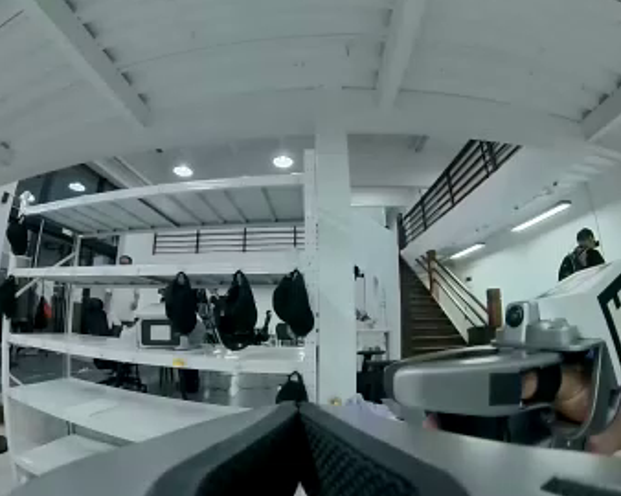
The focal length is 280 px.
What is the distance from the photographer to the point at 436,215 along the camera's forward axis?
541.1cm

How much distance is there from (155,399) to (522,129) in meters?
3.542

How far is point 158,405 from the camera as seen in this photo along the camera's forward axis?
1.401m

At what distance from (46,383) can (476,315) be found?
522.8 cm

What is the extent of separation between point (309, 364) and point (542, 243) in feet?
15.559

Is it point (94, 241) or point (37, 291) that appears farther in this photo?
point (94, 241)

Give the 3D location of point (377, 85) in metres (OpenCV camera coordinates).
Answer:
(0.506, -1.215, 1.912)

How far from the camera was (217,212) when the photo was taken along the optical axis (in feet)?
5.491

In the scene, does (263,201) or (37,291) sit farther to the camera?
(37,291)

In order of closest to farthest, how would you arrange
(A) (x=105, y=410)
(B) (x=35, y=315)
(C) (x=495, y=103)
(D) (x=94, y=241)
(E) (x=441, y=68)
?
(A) (x=105, y=410), (E) (x=441, y=68), (C) (x=495, y=103), (B) (x=35, y=315), (D) (x=94, y=241)

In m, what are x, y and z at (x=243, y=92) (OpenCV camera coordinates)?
(-0.502, -1.213, 1.977)

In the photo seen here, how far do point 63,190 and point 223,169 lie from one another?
353.4 centimetres

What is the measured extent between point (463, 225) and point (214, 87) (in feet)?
16.412

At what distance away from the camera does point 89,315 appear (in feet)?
8.272

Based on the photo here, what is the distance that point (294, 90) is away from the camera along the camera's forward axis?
200.5 cm

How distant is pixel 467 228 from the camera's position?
524.8cm

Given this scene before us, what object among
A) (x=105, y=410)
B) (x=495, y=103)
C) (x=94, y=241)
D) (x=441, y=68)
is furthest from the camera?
(x=94, y=241)

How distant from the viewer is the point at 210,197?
57.26 inches

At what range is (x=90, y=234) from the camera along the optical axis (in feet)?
6.231

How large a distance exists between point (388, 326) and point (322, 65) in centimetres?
287.1

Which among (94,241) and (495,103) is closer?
(495,103)

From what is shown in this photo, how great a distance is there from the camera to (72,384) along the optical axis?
1.420m

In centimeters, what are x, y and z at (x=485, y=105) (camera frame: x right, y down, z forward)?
(145.1, -119.3, 198.9)
